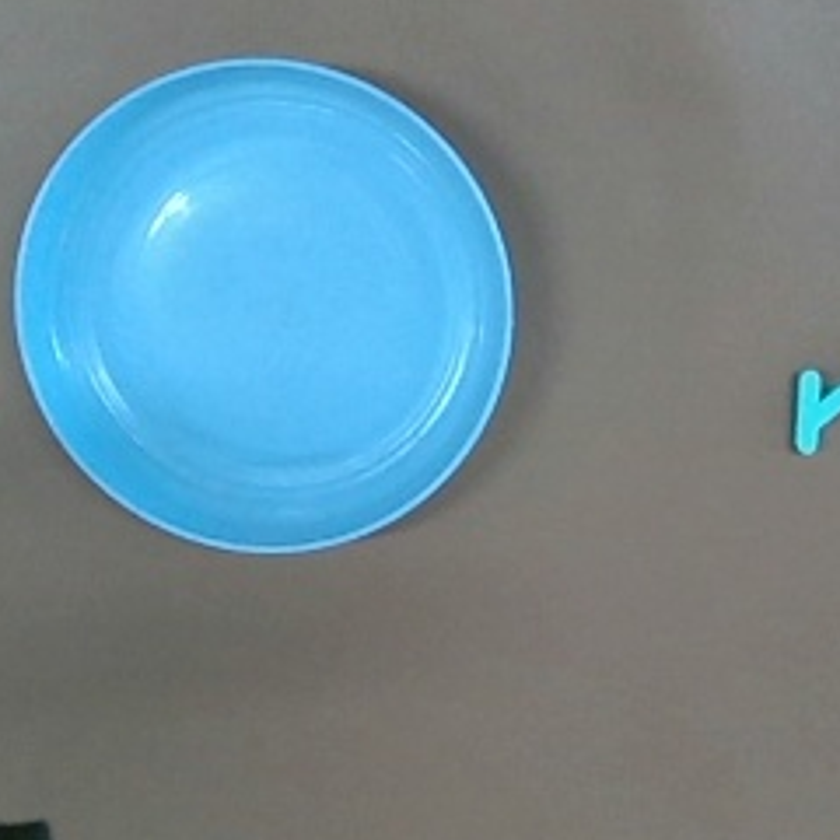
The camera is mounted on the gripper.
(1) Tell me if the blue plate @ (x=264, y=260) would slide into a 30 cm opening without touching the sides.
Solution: Yes.
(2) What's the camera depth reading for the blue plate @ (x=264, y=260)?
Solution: 55.6 cm.
